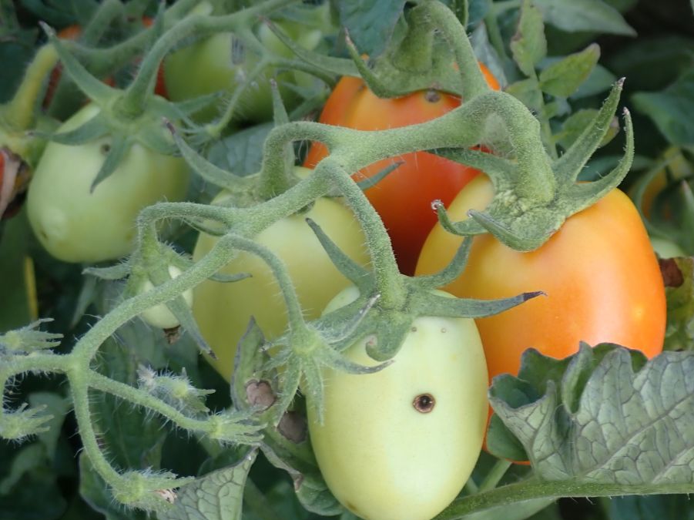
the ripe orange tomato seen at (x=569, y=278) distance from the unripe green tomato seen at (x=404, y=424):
0.048 metres
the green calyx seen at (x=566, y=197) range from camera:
0.323 metres
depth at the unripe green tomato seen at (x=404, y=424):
0.307 metres
